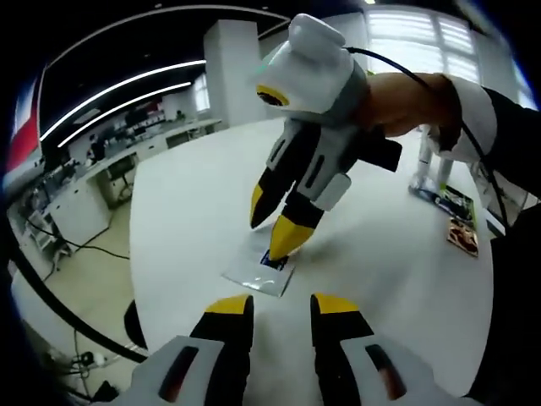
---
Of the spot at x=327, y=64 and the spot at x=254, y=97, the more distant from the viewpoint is the spot at x=254, y=97.
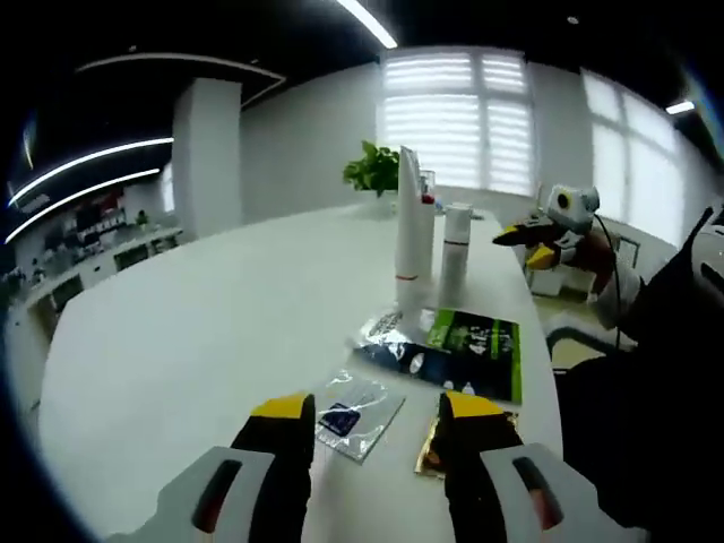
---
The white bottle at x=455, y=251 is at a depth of 25.5cm.
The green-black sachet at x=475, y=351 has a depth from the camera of 19.9cm.
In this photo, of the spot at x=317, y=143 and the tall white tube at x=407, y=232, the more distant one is the spot at x=317, y=143.
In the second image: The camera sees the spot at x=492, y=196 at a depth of 204.6cm.
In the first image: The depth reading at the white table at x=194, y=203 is 27.2cm.
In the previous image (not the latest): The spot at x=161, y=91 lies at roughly 331.7cm from the camera.
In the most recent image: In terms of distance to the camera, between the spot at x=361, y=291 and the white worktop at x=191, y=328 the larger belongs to the spot at x=361, y=291.
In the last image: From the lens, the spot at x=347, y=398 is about 16.2cm away.
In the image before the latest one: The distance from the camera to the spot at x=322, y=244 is 18.1cm.
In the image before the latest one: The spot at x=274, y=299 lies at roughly 13.5cm from the camera.
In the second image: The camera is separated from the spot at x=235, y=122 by 204.4cm.
